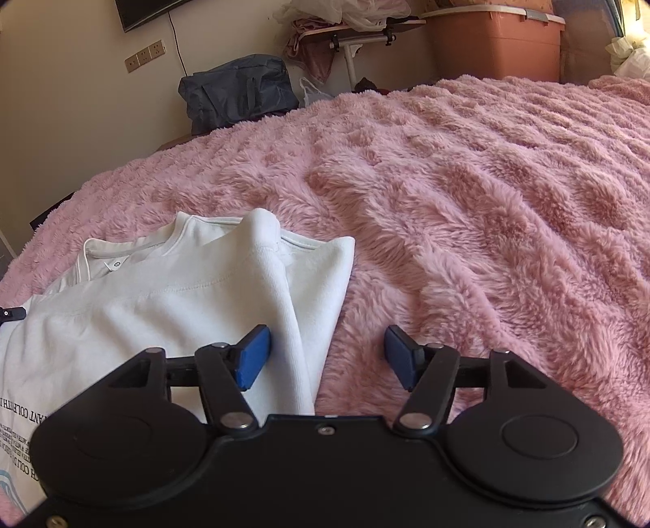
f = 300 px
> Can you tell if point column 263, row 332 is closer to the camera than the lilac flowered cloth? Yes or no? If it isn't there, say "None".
None
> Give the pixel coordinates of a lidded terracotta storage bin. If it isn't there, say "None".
column 496, row 41
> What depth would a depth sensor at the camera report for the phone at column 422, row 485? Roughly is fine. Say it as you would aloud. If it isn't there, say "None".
None
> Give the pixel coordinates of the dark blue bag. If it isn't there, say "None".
column 240, row 94
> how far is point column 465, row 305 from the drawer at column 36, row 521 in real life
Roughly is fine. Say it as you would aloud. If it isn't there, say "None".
None
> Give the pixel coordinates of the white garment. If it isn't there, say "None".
column 195, row 293
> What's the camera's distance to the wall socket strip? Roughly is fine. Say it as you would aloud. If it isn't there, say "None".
forty-three inches
